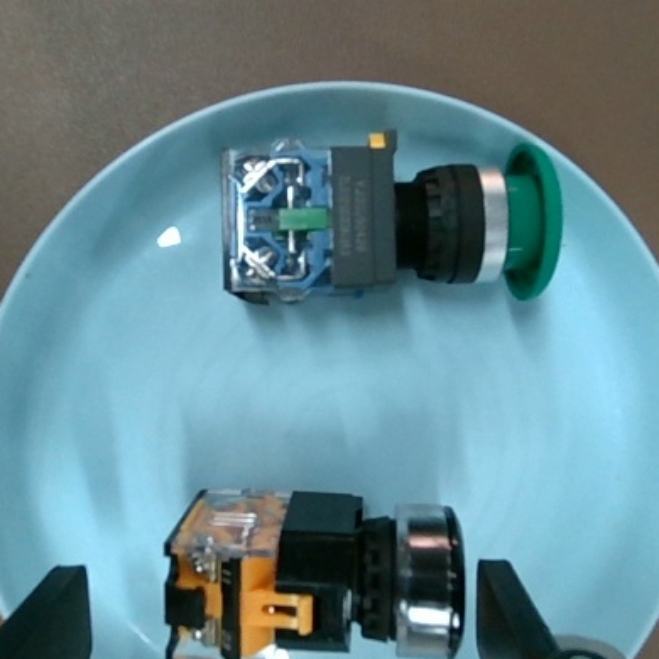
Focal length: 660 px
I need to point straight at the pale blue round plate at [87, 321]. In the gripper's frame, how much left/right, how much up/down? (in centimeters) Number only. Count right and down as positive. [-5.2, -6.3]
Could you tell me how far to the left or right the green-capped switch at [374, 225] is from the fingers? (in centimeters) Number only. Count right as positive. +2.1
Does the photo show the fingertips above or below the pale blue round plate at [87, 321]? Below.
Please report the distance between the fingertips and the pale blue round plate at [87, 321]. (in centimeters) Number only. 8.3
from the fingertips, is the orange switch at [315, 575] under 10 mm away No.
